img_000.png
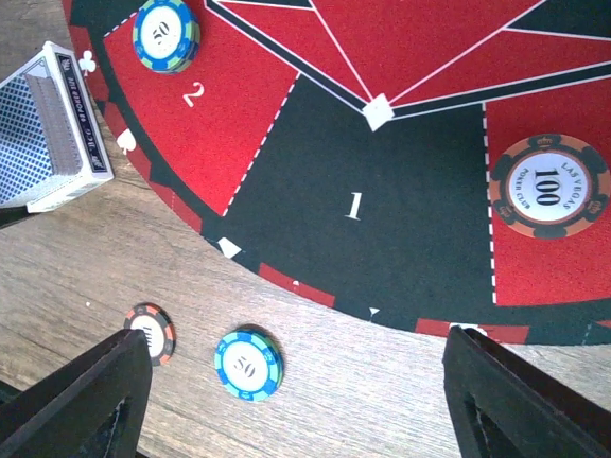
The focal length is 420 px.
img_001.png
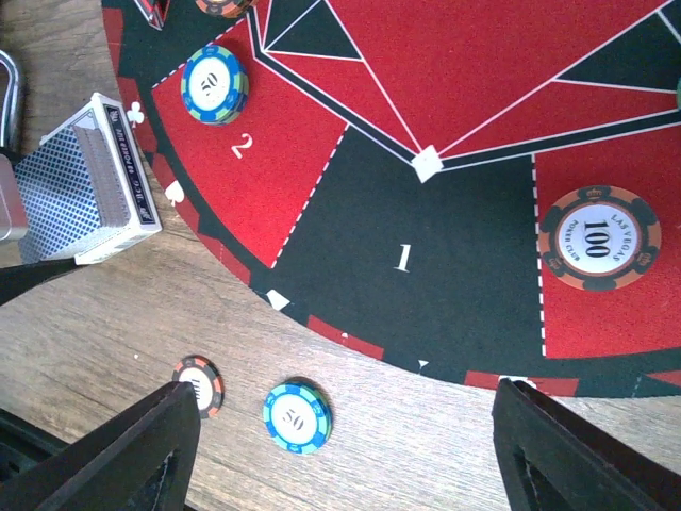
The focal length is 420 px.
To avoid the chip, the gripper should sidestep left.
